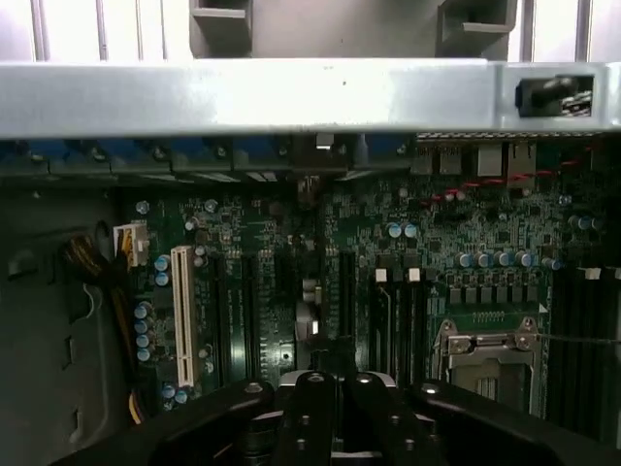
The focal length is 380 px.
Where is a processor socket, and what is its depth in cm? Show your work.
Pixel: (497, 366)
Edge pixels: (433, 366), (539, 366)
Size in the image = 539 - 433 = 106 px
Actual size ≈ 7.5 cm
Depth = focal length * actual size / size in the image = 380 * 7.5 / 106 = 26.9 cm
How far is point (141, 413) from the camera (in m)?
0.21
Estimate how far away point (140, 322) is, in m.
0.23
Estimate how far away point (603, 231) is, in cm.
25.2
